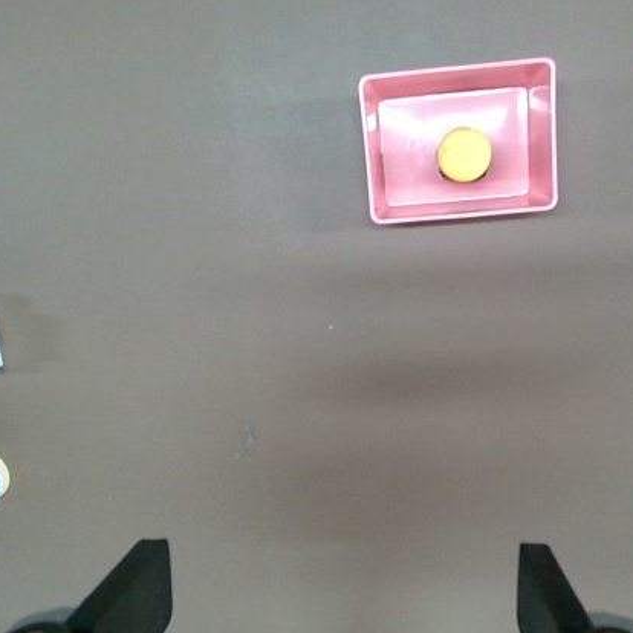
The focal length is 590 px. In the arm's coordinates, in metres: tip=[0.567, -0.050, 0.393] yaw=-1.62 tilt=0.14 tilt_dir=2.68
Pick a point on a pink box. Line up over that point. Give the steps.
Pink box: at (505, 100)
Going straight down, the gripper lands at: (396, 305)
Offset right in the image ≈ 0.093 m
Offset up in the image ≈ 0.176 m
Image right, in the arm's axes = (cos(yaw), sin(yaw)) = (cos(-1.62), sin(-1.62)) = (-0.049, -0.999)
Image up, in the arm's axes = (-sin(yaw), cos(yaw)) = (0.999, -0.049)
Move = offset right * image right + offset up * image up = 0.093 * (-0.049, -0.999) + 0.176 * (0.999, -0.049) = (0.171, -0.102) m
New position = tip + move = (0.567, -0.050) + (0.171, -0.102) = (0.738, -0.152) m
Length of the move = sqrt(0.171^2 + (-0.102)^2) = 0.199 m
Lined up already (within 0.02 m)? 0.199 >= 0.02, so no
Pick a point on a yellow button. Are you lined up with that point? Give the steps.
Yellow button: at (465, 149)
Going straight down, the gripper lands at: (396, 305)
Offset right in the image ≈ 0.055 m
Offset up in the image ≈ 0.131 m
Image right, in the arm's axes = (cos(yaw), sin(yaw)) = (cos(-1.62), sin(-1.62)) = (-0.049, -0.999)
Image up, in the arm's axes = (-sin(yaw), cos(yaw)) = (0.999, -0.049)
Move = offset right * image right + offset up * image up = 0.055 * (-0.049, -0.999) + 0.131 * (0.999, -0.049) = (0.128, -0.061) m
New position = tip + move = (0.567, -0.050) + (0.128, -0.061) = (0.695, -0.111) m
Length of the move = sqrt(0.128^2 + (-0.061)^2) = 0.142 m
Lined up (within 0.02 m)? 0.142 >= 0.02, so no
